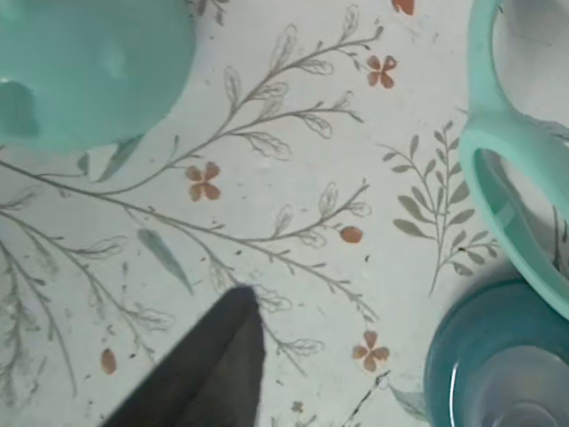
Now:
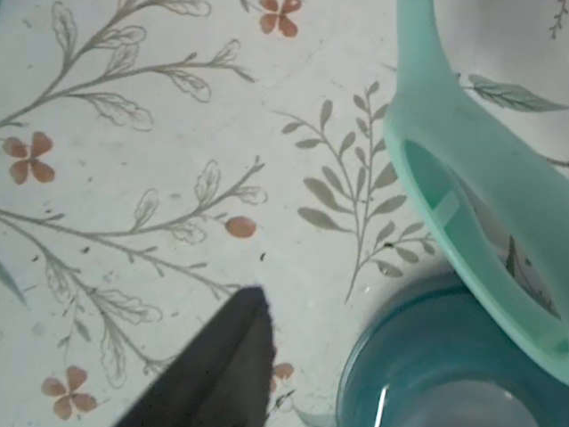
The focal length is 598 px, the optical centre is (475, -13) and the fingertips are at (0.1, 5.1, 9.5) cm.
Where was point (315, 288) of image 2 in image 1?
[406, 283]
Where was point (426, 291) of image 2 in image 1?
[491, 283]
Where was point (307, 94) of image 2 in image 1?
[401, 130]
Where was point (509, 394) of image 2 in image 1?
[558, 358]
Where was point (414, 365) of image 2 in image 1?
[482, 337]
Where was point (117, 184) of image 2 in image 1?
[263, 200]
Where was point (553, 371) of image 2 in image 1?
out of view
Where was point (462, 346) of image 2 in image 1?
[520, 322]
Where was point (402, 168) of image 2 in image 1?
[472, 182]
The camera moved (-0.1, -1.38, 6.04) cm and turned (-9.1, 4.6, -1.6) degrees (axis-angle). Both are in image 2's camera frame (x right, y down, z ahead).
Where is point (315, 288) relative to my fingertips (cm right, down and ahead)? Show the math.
In image 1: (406, 283)
Lens distortion: small
With the camera's turn undone = (406, 283) rotated by (9.1, -4.6, 1.6) degrees = (356, 173)
Disparity in y = 173 - 288 = -115 px
Pixels from centre = 173 - (-13) = 186 px
Depth = (focal length * move down - pixels from centre * move ahead) / disparity = (598 * (-1.38) - 186 * 6.04) / (-115) = (-825.24 - 1123.44) / (-115) = -1948.68 / (-115) = 16.9 cm
Right of the camera ~ -4.5 cm
Down from the camera ~ 7.9 cm
Offset = (right, down, depth) - fingertips = (-4.5, 7.9, 16.9) - (0.1, 5.1, 9.5) = (-4.6, 2.8, 7.4) cm
Between the fingers? no
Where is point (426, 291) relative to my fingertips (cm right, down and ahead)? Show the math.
In image 1: (491, 283)
Lens distortion: small
With the camera's turn undone = (491, 283) rotated by (9.1, -4.6, 1.6) degrees = (437, 172)
Disparity in y = 172 - 291 = -119 px
Pixels from centre = 172 - (-13) = 185 px
Depth = (focal length * move down - pixels from centre * move ahead) / disparity = (598 * (-1.38) - 185 * 6.04) / (-119) = (-825.24 - 1117.4) / (-119) = -1942.64 / (-119) = 16.3 cm
Right of the camera ~ -1.3 cm
Down from the camera ~ 7.7 cm
Offset = (right, down, depth) - fingertips = (-1.3, 7.7, 16.3) - (0.1, 5.1, 9.5) = (-1.4, 2.6, 6.8) cm
Between the fingers? no
